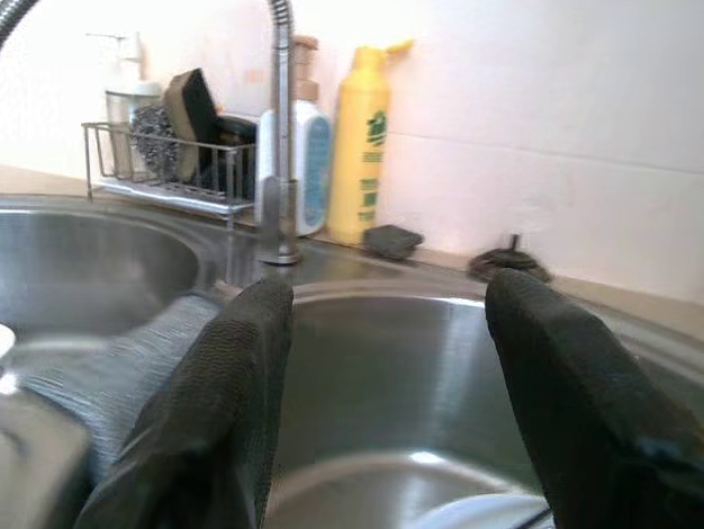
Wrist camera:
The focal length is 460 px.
(1) depth from camera for point (10, 234)
(in inches) Number only.
Solution: 19.2
(2) Point (541, 96) to point (610, 226), how far? (in inches) Number only.
Solution: 5.3
(3) Is point (610, 226) more than 6.9 inches from where the picture was taken?
Solution: Yes
(4) What's farther from the viewpoint: point (237, 14) or point (541, 96)?
Solution: point (237, 14)
(5) How far does the camera sit from point (150, 154)? (in inches) Number only.
Solution: 19.6
